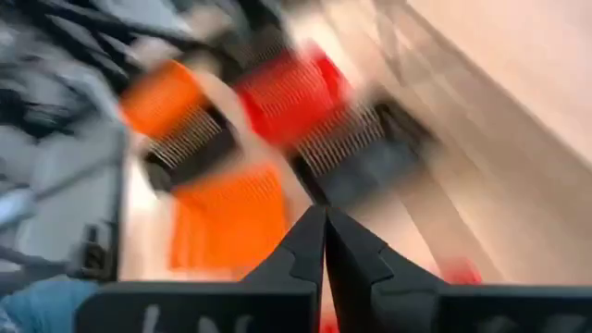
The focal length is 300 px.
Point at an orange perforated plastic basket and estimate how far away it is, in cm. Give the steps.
Position in the image: (231, 225)
Opposite edges: (227, 269), (233, 175)
Span in the image = √((233 − 227)² + (269 − 175)²) = 94 px
True span ≈ 13.6 cm
Depth = focal length × true span / span in the image = 300 × 13.6 / 94 = 43.4 cm
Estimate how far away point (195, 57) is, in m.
0.663
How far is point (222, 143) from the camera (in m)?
0.513
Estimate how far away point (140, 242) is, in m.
0.476
